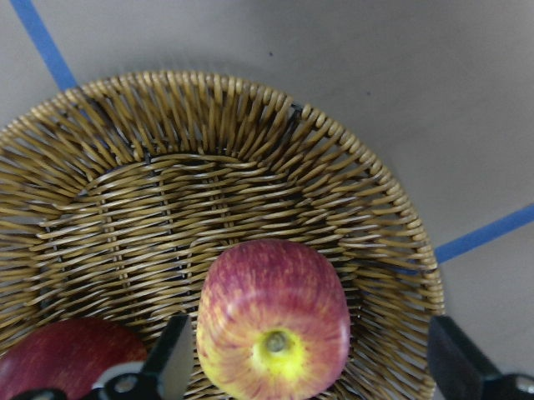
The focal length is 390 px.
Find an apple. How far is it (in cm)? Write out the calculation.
Position in the image: (273, 327)
Edge pixels: (198, 319), (349, 319)
Apparent span = 349 - 198 = 151 px
Actual span ≈ 6.9 cm
Depth = focal length × actual span / apparent span = 390 × 6.9 / 151 = 17.8 cm
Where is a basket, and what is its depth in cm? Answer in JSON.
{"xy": [139, 174], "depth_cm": 21.1}
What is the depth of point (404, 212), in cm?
18.8
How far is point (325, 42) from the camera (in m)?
0.206
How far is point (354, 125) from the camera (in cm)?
21.6
